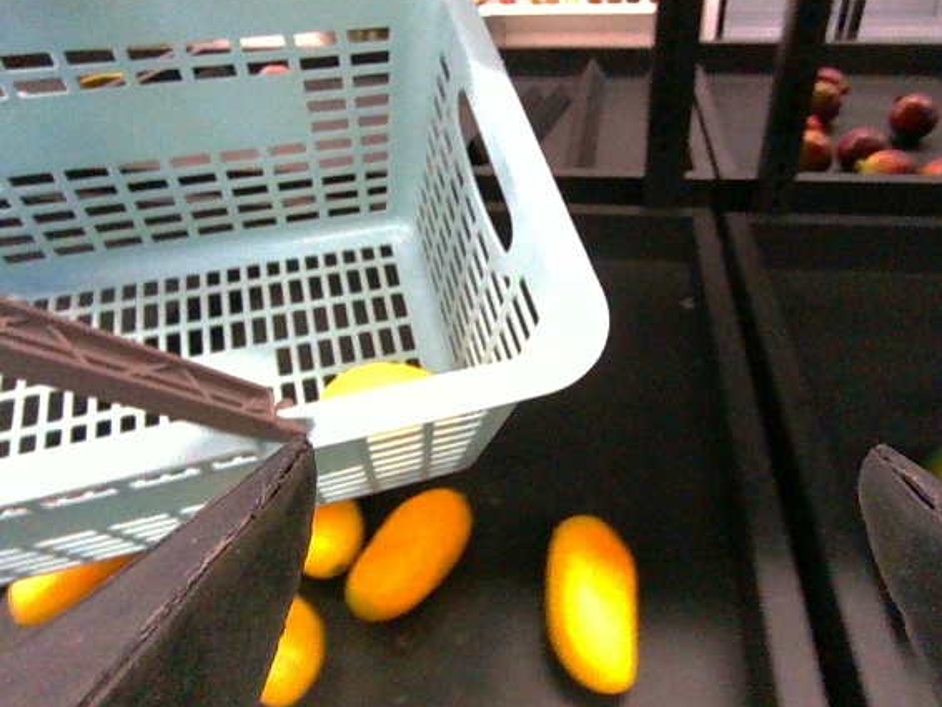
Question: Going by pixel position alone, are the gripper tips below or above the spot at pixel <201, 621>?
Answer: above

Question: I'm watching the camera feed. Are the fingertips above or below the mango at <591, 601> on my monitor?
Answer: above

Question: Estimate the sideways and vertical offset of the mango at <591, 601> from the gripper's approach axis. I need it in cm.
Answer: 3 cm to the right, 30 cm down

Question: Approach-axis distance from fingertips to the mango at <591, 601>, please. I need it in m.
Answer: 0.20 m

